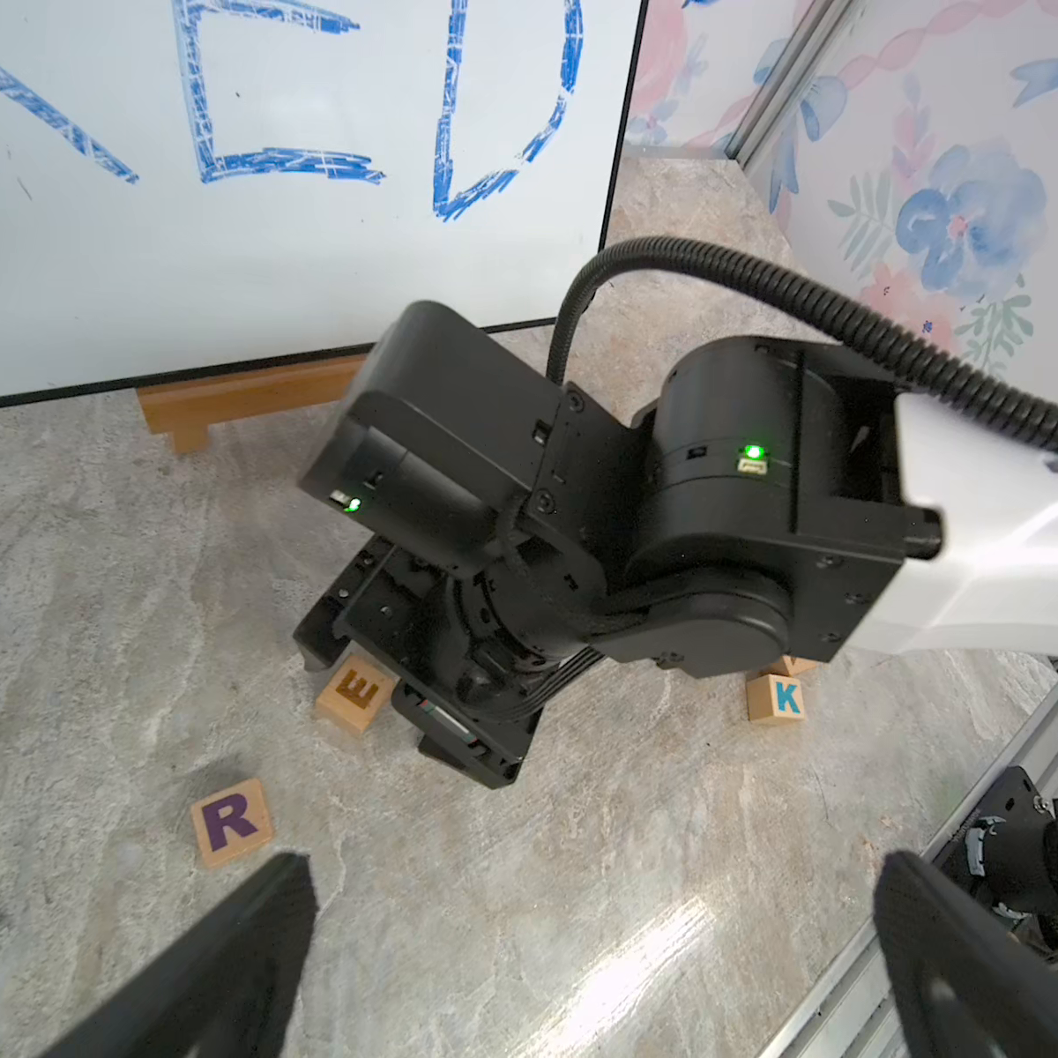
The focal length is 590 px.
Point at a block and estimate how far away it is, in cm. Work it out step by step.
Position in the image: (232, 817)
Edge pixels: (219, 792), (244, 854)
Size in the image = sqrt((244 - 219)^2 + (854 - 792)^2) = 67 px
Actual size ≈ 3.0 cm
Distance from the camera = focal length * actual size / size in the image = 590 * 3.0 / 67 = 26.4 cm
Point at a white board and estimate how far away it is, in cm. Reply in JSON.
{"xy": [78, 196], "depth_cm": 25.7}
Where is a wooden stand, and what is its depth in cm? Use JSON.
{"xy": [184, 406], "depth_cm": 32.0}
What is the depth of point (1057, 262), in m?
0.594
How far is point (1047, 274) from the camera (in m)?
0.603
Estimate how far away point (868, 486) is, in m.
0.148
